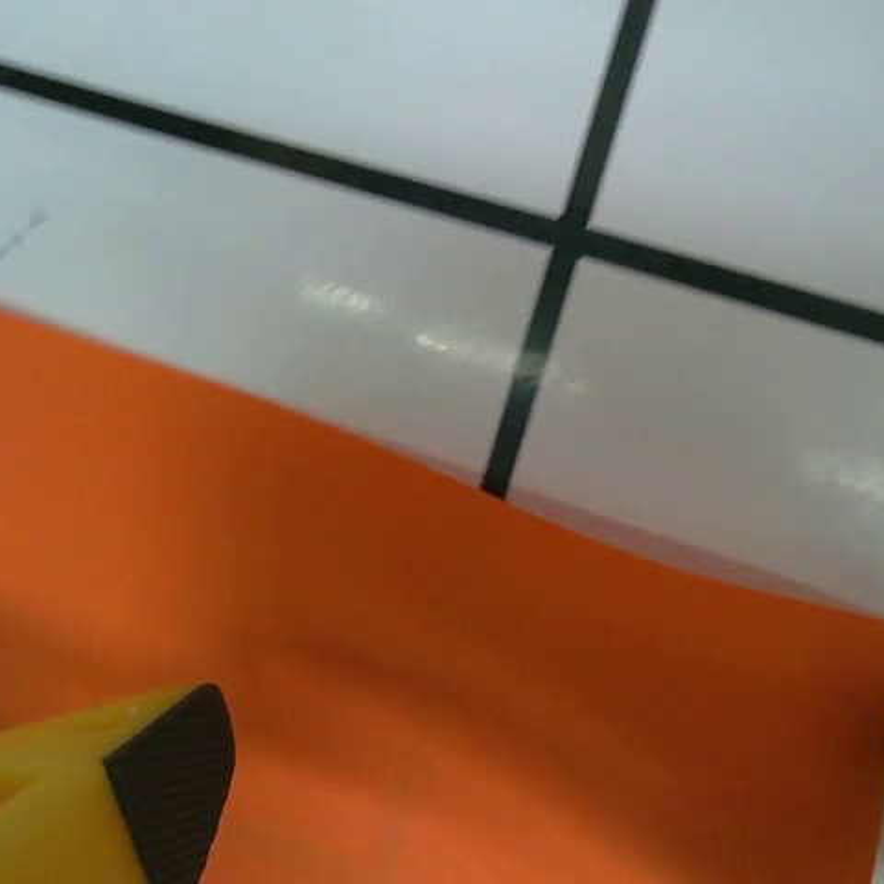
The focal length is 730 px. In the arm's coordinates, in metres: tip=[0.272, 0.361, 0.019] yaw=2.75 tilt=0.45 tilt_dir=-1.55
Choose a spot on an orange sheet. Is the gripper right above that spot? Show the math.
Orange sheet: pixel (477, 695)
Spot straight below the gripper: (571, 694)
Offset right in the image ≈ -0.014 m
Offset up in the image ≈ -0.001 m
Image right, in the arm's axes = (cos(yaw), sin(yaw)) = (cos(2.75), sin(2.75)) = (-0.924, 0.382)
Image up, in the arm's axes = (-sin(yaw), cos(yaw)) = (-0.382, -0.924)
Move = offset right × image right + offset up × image up = -0.014 × (-0.924, 0.382) + (-0.001) × (-0.382, -0.924) = (0.013, -0.004) m
Target = tip + move = (0.272, 0.361) + (0.013, -0.004) = (0.285, 0.357) m
Distance to move = √(0.013² + (-0.004)²) = 0.014 m
Lined up (within 0.02 m)? 0.014 < 0.02, so yes
